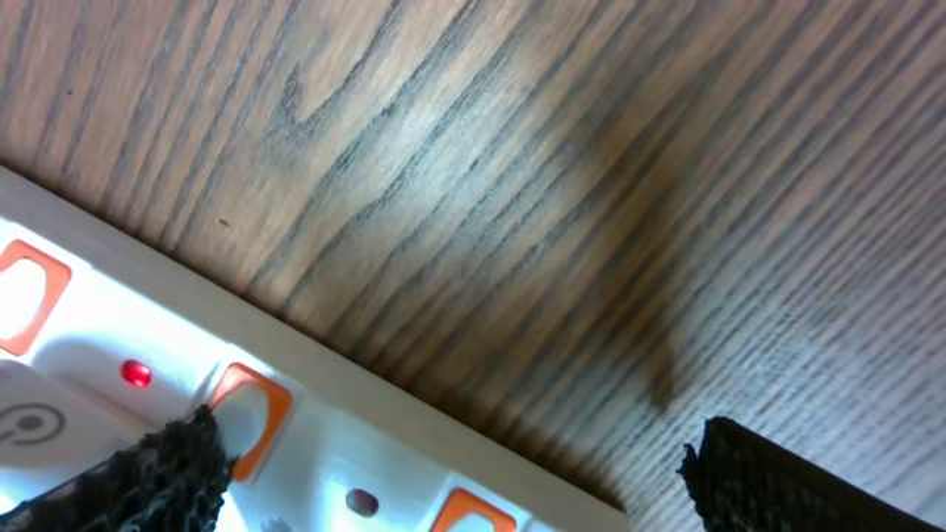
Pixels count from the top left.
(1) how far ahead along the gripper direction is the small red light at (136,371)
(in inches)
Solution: about 0.3 inches
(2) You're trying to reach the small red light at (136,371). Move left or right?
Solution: left
